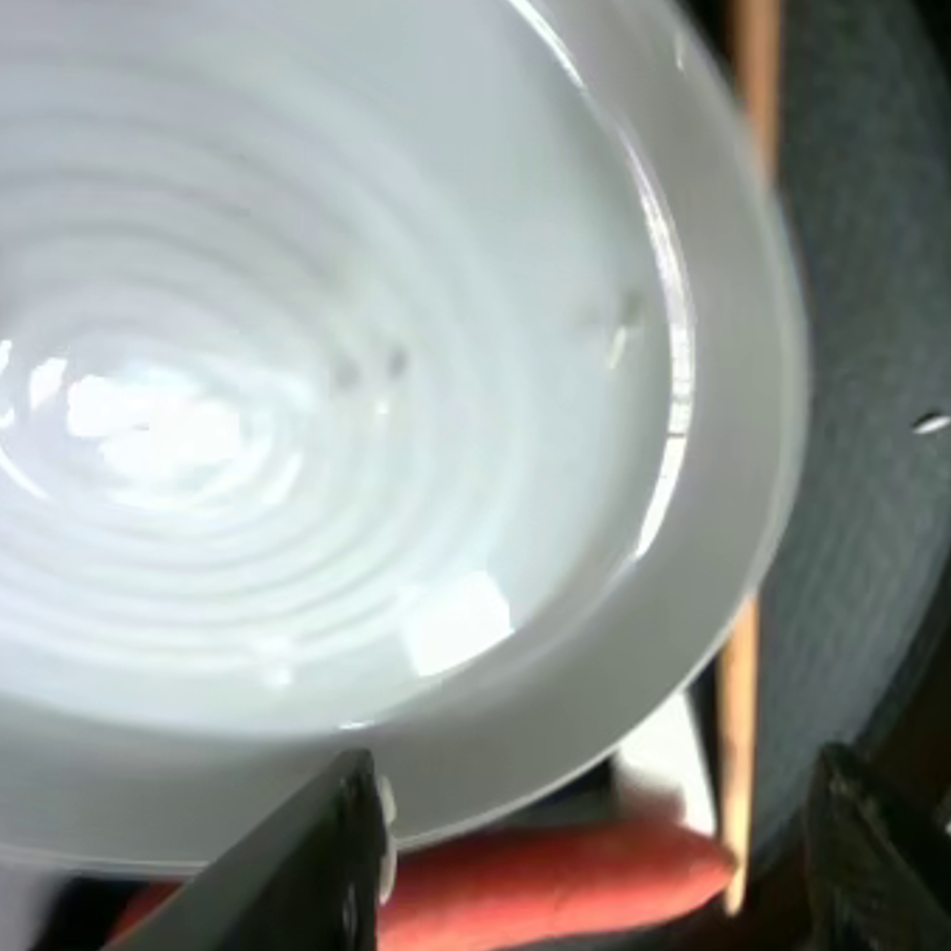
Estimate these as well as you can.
**What two moves in the plane perpendicular to the gripper's axis would put the TCP in line with the plate seen at (251, 386)?**
5.6 cm left, 1.9 cm up

